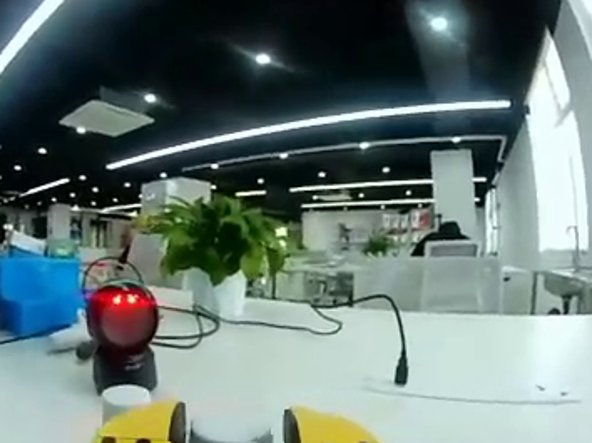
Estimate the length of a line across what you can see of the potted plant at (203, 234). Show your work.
Real size ≈ 27.3 cm
Edges: (170, 205), (253, 278)
Size in the image = √((253 − 170)² + (278 − 205)²) = 111 px
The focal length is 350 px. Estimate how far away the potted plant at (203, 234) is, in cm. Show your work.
Distance from the camera = focal length × real size / size in the image = 350 × 27.3 / 111 = 86.1 cm
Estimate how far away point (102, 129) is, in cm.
421.7
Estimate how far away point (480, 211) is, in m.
5.090
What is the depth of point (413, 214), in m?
4.840
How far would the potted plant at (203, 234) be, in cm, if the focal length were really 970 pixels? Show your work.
Distance from the camera = focal length × real size / size in the image = 970 × 27.3 / 111 = 238.6 cm
